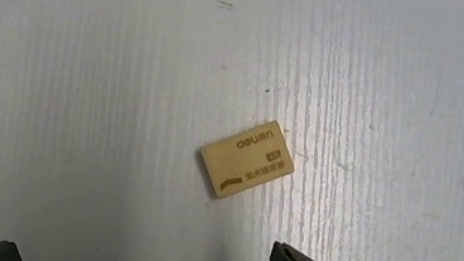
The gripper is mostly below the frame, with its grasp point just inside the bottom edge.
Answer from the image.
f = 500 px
Question: distance camera the small tan eraser
Reply in plain English.
Answer: The depth of the small tan eraser is 0.193 m.

Question: Which side would I find the small tan eraser on relative to my fingers, left or right? Reply in plain English.
Answer: The lateral correction needed for the small tan eraser is to the right.

